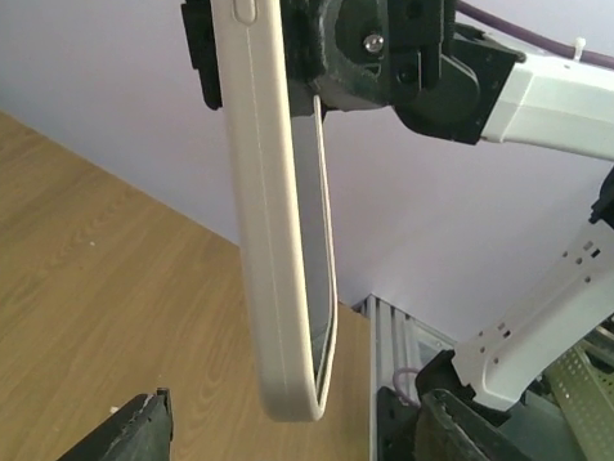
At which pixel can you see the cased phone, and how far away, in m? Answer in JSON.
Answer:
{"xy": [277, 184], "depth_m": 0.091}

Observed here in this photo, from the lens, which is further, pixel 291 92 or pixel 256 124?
pixel 291 92

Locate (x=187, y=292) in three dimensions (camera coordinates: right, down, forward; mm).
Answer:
(-146, 76, 610)

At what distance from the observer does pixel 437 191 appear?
75.3 centimetres

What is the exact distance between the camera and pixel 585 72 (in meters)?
0.314

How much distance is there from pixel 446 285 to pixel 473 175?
189 mm

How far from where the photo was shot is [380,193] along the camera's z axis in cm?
76.2

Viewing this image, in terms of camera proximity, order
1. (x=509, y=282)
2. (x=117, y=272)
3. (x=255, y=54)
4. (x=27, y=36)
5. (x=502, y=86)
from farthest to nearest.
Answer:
(x=509, y=282) > (x=27, y=36) > (x=117, y=272) > (x=502, y=86) > (x=255, y=54)

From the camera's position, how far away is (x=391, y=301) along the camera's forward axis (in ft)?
2.780

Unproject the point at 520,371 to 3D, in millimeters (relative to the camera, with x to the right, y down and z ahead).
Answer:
(196, 129, 466)

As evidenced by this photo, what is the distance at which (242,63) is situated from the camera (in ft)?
0.283

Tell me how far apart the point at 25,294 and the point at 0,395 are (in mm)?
117

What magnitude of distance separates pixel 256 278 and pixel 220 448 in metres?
0.422

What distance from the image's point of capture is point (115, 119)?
2.436 ft

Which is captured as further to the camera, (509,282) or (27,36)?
(509,282)

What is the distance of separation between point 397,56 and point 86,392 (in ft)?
1.289

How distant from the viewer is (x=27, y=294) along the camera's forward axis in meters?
0.482

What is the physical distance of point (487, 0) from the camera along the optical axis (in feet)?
2.093
